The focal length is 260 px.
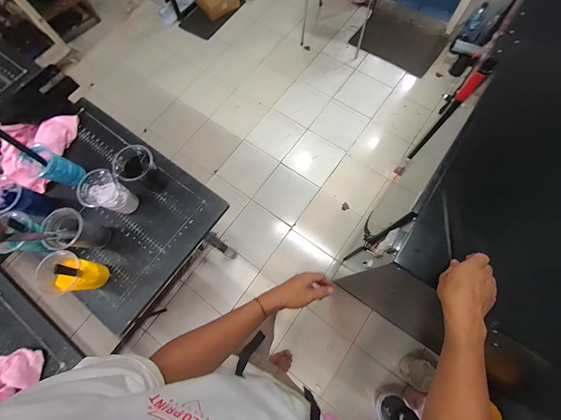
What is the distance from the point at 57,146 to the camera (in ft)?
2.315

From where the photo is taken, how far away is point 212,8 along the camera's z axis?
5.787 ft

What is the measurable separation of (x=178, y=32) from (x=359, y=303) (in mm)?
2105

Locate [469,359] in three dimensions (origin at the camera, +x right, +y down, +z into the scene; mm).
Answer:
(259, 204, 350)

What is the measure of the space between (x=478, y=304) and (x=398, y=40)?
211.7cm

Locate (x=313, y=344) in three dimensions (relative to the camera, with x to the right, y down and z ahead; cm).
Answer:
(16.4, 65.9, 125.2)

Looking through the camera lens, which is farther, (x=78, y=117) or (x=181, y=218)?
(x=78, y=117)

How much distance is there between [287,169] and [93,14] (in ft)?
5.821

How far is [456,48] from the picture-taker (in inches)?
61.79

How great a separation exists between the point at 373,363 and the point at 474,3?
6.894ft

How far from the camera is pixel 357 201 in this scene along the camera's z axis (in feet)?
4.862

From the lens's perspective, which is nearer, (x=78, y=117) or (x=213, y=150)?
(x=78, y=117)

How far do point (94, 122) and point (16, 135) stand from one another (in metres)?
0.200

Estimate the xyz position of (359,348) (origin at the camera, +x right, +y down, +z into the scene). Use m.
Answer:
(0.382, 0.674, 1.240)

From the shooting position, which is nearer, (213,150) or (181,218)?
(181,218)

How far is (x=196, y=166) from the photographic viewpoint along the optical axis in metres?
1.601

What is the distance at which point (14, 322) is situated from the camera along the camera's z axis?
1.965 ft

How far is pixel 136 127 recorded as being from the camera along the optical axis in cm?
167.6

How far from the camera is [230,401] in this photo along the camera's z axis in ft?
1.016

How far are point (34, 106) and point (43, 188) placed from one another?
0.248 m

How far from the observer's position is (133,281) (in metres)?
0.616

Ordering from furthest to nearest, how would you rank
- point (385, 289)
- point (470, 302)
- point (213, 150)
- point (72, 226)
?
point (213, 150)
point (385, 289)
point (72, 226)
point (470, 302)

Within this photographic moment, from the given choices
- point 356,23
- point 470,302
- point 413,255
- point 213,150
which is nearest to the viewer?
point 470,302
